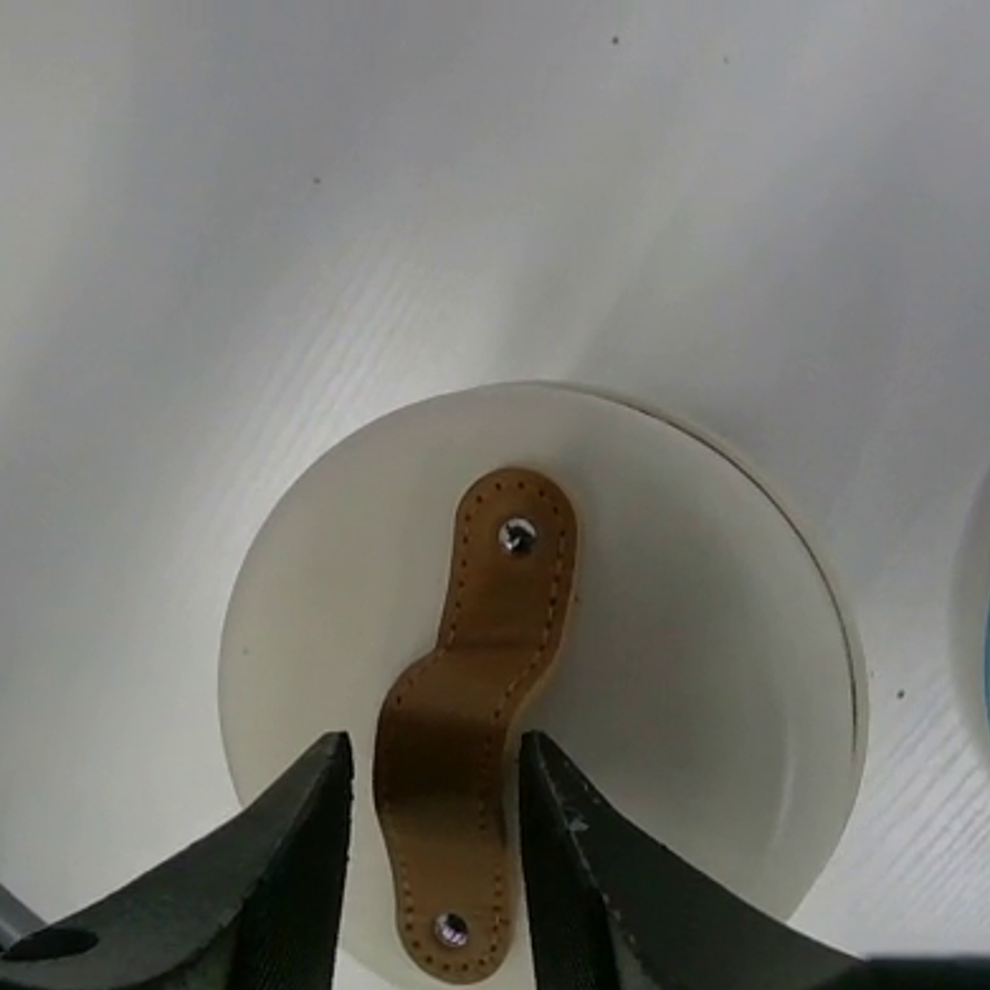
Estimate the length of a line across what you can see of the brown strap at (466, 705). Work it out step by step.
True size ≈ 7.8 cm
Edge pixels: (420, 966), (509, 470)
Size in pixels = √((509 - 420)² + (966 - 470)²) = 504 px
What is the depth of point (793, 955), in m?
0.072
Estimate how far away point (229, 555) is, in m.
0.348
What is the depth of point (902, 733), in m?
0.289
